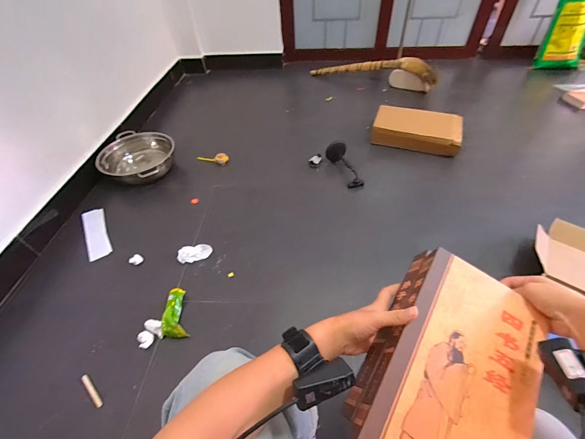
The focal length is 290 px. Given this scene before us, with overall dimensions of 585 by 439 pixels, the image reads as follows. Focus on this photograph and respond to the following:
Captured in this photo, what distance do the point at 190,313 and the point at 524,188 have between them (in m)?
1.587

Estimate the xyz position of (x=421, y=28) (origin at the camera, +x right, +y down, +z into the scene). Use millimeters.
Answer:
(1038, -1531, 2250)

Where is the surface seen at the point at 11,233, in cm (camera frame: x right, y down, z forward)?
(-100.4, 4.9, 107.2)

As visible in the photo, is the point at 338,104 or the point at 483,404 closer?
the point at 483,404

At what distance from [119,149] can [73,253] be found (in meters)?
0.571

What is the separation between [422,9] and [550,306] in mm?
2594

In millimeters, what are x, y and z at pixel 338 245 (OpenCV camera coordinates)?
(196, 109, 1201)

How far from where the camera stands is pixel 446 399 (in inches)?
12.53

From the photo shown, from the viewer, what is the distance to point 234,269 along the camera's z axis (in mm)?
1063

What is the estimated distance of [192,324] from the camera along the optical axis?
931 mm

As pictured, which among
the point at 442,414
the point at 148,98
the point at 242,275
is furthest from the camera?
the point at 148,98

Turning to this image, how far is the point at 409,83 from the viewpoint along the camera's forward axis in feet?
6.570

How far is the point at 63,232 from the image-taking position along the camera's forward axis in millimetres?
1217

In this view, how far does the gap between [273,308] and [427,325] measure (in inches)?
29.64

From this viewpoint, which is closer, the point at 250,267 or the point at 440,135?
the point at 250,267

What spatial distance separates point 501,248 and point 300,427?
0.965 metres

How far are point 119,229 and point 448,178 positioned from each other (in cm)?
160.0

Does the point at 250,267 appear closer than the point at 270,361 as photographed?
No

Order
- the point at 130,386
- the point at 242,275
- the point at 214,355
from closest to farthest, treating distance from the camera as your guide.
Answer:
1. the point at 214,355
2. the point at 130,386
3. the point at 242,275

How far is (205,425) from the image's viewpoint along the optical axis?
30.3 centimetres

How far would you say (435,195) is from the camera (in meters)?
1.517

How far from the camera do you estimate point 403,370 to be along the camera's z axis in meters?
0.329

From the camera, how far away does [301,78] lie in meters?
2.234
